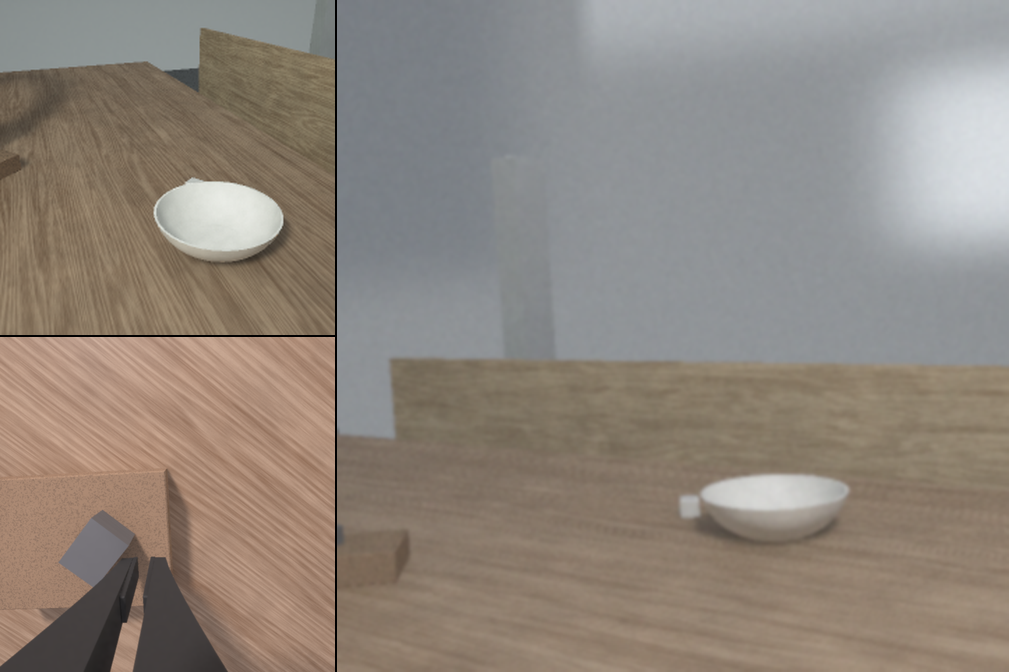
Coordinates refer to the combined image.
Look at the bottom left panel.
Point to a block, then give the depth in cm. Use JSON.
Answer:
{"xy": [97, 548], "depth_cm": 13.0}

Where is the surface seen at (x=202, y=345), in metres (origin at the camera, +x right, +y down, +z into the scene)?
(0.022, -0.102, 0.155)

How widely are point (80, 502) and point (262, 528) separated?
127mm

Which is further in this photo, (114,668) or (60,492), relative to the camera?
(114,668)

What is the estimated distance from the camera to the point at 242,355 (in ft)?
0.51

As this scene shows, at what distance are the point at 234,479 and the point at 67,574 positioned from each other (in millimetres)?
129

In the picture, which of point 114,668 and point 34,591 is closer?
point 34,591

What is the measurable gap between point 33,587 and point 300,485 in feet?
0.63

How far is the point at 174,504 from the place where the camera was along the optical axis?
0.18 meters

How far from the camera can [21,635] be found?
20.3 centimetres

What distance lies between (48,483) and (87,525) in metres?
0.04

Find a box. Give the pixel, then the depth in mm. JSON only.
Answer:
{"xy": [60, 517], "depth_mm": 148}

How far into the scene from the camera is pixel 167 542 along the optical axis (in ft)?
0.49

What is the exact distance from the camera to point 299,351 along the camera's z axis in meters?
0.15

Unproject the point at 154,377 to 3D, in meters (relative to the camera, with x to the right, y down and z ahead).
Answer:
(-0.009, -0.083, 0.160)

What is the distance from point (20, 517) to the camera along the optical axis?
0.488ft

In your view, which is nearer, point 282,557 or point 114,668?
point 282,557

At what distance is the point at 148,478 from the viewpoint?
0.14m

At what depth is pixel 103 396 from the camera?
0.16 m
